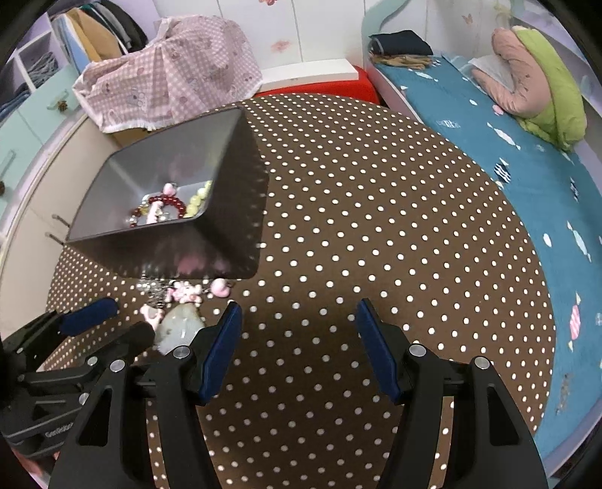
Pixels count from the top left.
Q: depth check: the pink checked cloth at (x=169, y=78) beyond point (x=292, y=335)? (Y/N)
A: Y
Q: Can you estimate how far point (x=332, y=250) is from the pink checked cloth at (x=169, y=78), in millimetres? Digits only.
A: 790
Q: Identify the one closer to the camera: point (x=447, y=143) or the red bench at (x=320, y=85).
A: point (x=447, y=143)
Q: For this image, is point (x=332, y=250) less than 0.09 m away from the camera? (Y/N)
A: N
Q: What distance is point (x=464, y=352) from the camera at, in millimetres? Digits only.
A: 103
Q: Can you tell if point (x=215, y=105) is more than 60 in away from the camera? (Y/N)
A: N
